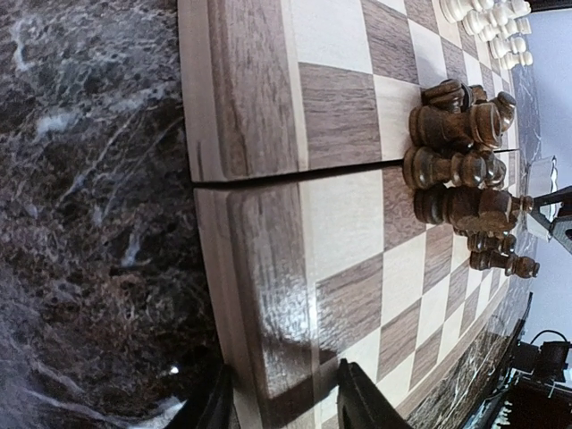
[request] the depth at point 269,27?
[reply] 0.069 m.
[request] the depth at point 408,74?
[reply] 0.107 m.
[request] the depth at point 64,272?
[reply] 0.067 m.
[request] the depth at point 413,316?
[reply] 0.124 m.
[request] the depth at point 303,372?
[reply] 0.086 m.
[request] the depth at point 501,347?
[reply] 0.414 m.
